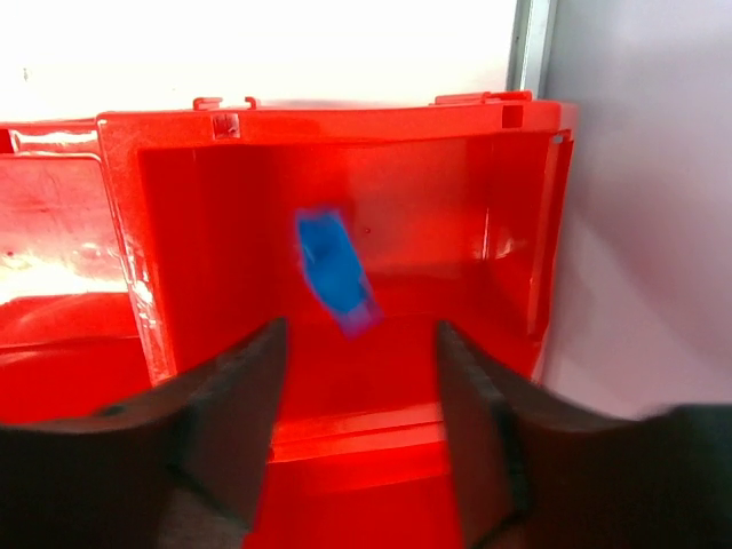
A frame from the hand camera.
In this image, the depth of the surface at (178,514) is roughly 7.1 cm.
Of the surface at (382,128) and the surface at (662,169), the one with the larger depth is the surface at (662,169).
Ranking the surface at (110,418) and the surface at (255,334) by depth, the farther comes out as the surface at (255,334).
